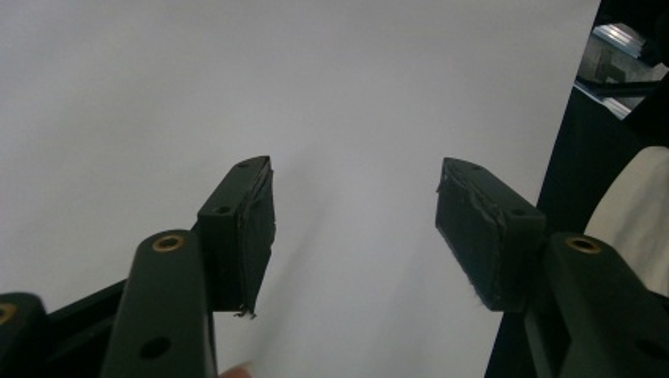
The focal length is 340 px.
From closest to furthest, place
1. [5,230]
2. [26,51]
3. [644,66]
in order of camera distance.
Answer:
[5,230] → [26,51] → [644,66]

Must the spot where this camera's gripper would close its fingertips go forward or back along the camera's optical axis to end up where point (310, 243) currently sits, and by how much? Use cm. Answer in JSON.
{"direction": "forward", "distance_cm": 6.1}

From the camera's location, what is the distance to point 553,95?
24.7cm

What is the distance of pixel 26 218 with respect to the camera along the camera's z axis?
0.472ft

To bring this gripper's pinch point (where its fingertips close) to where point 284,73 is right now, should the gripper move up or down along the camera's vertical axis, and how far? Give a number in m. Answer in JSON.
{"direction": "up", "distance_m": 0.063}

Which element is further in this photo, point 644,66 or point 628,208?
point 644,66

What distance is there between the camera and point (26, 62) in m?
0.167

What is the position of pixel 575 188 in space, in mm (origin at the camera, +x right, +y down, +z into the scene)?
(222, -1, 314)

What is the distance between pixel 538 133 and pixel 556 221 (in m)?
0.108

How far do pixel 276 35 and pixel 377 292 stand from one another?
0.524 ft

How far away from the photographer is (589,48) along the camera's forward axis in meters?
1.280

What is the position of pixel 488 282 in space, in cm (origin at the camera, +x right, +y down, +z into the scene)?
(3.7, 2.3, 8.3)

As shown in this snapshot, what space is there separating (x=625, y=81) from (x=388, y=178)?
155.6 centimetres

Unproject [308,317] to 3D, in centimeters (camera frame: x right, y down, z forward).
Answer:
(-1.2, 5.9, 15.6)

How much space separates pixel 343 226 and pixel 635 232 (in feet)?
0.887

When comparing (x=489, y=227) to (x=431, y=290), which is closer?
(x=489, y=227)

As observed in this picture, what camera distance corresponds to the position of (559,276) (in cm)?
6.5

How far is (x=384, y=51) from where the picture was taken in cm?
22.3

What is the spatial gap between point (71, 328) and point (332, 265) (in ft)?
0.374

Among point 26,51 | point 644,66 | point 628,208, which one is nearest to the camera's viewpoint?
point 26,51

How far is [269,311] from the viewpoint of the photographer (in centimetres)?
15.4

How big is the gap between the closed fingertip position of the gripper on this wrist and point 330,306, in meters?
0.080

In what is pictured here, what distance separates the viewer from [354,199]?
0.182m

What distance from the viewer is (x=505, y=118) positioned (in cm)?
22.8

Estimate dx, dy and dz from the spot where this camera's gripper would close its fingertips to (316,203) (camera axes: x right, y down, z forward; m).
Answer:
(-0.014, 0.012, 0.068)

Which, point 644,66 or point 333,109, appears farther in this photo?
point 644,66

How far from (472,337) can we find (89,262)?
18.1 centimetres
